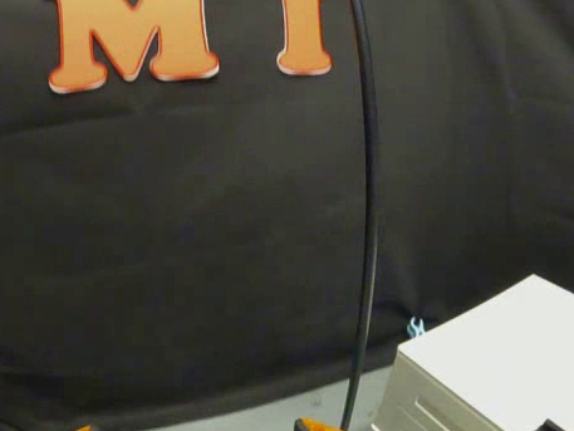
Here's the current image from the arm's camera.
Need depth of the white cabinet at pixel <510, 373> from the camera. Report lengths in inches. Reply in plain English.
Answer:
In this image, the depth of the white cabinet at pixel <510, 373> is roughly 22.1 in.
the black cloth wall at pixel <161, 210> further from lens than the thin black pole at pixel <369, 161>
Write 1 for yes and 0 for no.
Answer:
1
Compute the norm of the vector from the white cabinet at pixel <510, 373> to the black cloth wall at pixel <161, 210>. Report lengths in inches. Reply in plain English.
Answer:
Measured point to point, the white cabinet at pixel <510, 373> and the black cloth wall at pixel <161, 210> are 32.2 in apart.
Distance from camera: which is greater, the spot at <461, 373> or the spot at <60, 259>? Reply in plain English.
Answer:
Of the spot at <461, 373> and the spot at <60, 259>, the camera is farther from the spot at <60, 259>.
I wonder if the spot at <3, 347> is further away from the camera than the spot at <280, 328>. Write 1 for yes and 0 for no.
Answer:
0
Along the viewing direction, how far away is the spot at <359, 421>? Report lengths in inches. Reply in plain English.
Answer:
From where the picture was taken, the spot at <359, 421> is about 44.4 in away.
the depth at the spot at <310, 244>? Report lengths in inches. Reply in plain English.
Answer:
Along the camera's viewing axis, the spot at <310, 244> is 43.4 in out.
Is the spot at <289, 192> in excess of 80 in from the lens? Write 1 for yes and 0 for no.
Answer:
0
